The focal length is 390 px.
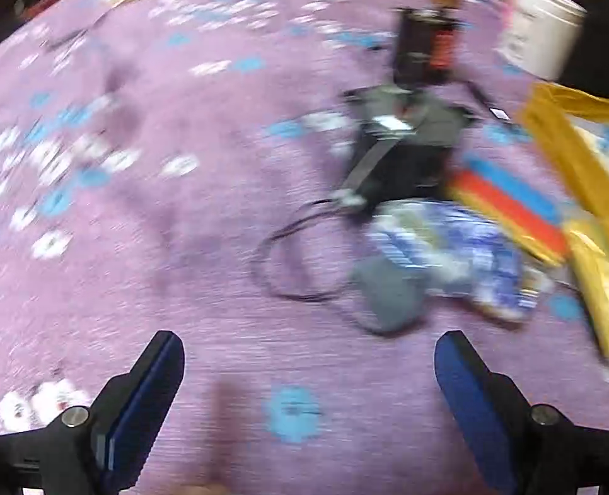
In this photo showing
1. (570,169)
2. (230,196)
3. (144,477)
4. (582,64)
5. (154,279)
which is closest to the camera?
(144,477)

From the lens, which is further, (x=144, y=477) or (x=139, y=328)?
(x=139, y=328)

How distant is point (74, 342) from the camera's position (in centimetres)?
14.5

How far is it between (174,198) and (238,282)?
0.211 ft

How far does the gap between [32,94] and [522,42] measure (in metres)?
0.51

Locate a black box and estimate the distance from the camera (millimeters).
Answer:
(608, 39), 295 millimeters

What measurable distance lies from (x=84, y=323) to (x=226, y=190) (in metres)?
0.10

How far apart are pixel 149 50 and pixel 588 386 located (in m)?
0.42

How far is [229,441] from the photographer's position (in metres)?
0.13

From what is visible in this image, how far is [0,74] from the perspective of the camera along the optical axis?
27.4 cm

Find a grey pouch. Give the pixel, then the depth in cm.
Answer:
(388, 292), 17.6 cm

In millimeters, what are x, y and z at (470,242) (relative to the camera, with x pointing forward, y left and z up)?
(166, -76, 2)

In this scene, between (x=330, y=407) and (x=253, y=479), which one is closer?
(x=253, y=479)

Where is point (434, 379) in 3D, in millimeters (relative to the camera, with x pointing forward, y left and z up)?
(153, -55, -57)

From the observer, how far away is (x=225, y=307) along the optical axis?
0.17 m

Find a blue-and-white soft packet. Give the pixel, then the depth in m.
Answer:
(456,254), 0.165 m

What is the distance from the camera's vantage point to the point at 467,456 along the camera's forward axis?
133 mm

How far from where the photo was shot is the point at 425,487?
12.4 cm

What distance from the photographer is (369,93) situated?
0.619 feet

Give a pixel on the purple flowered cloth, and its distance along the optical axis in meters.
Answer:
(185,261), 0.178 meters

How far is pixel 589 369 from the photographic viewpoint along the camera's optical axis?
15.8cm

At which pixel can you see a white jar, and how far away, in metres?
(538, 27), 0.331 metres
